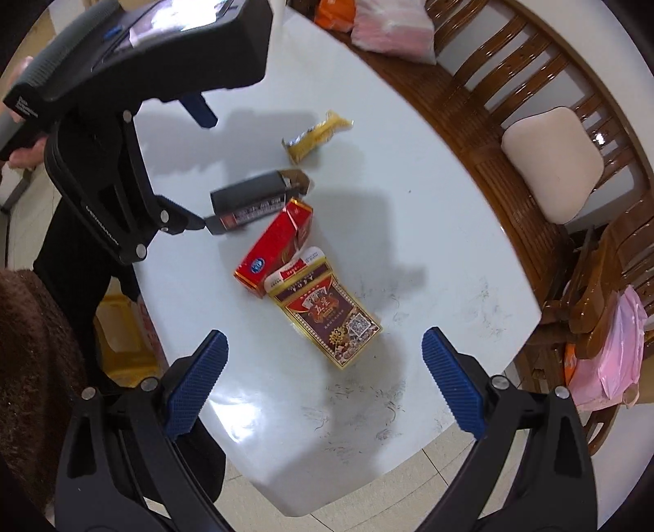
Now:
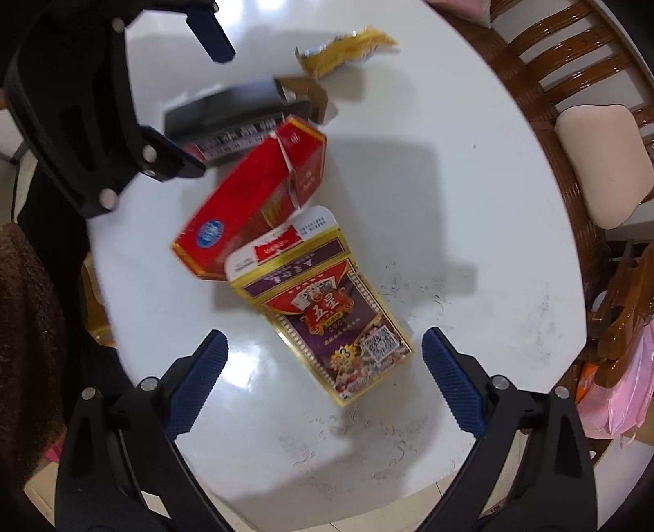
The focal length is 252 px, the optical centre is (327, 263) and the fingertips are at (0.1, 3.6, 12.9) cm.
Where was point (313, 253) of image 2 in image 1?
[313, 272]
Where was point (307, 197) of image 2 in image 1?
[303, 243]
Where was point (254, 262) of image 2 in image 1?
[281, 280]
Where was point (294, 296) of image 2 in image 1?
[303, 300]
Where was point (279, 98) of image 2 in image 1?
[282, 185]
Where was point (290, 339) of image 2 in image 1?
[303, 327]
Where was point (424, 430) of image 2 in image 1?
[406, 392]
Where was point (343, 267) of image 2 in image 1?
[329, 280]
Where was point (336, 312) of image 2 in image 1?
[328, 308]
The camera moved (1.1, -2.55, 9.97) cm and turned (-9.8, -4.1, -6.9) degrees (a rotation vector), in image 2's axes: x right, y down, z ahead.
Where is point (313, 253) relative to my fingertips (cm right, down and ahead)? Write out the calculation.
In image 1: (313, 272)
Lens distortion: small
With the camera's turn undone = (313, 272) rotated by (9.8, 4.1, 6.9) degrees = (333, 228)
Shift in y = 228 - 253 = -25 px
Pixels from centre = 228 - 263 = -35 px
Depth = (focal length * move down - pixels from centre * move ahead) / shift = (252 * (-2.55) - (-35) * 9.97) / (-25) = (-642.6 - (-348.95)) / (-25) = -293.65 / (-25) = 11.7 cm
Right of the camera = (x - centre x) * depth / focal length = (313 - 327) * 11.7 / 252 = -0.6 cm
Down from the camera = (y - centre y) * depth / focal length = (253 - 263) * 11.7 / 252 = -0.5 cm
Offset = (right, down, depth) - fingertips = (-0.6, -0.5, 11.7) - (0.1, 3.6, 12.9) = (-0.7, -4.1, -1.2) cm
If I closed now, would that point be between the fingertips? no
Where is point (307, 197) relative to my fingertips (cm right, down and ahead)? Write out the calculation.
In image 1: (303, 243)
Lens distortion: small
With the camera's turn undone = (303, 243) rotated by (9.8, 4.1, 6.9) degrees = (326, 197)
Shift in x = 326 - 307 = 19 px
Pixels from centre = 326 - 327 = -1 px
Depth = (focal length * move right - pixels from centre * move ahead) / shift = (252 * 1.1 - (-1) * 9.97) / 19 = (277.2 - (-9.97)) / 19 = 287.17 / 19 = 15.1 cm
Right of the camera = (x - centre x) * depth / focal length = (307 - 327) * 15.1 / 252 = -1.2 cm
Down from the camera = (y - centre y) * depth / focal length = (197 - 263) * 15.1 / 252 = -4.0 cm
Offset = (right, down, depth) - fingertips = (-1.2, -4.0, 15.1) - (0.1, 3.6, 12.9) = (-1.3, -7.6, 2.2) cm
If I closed now, would that point be between the fingertips? no
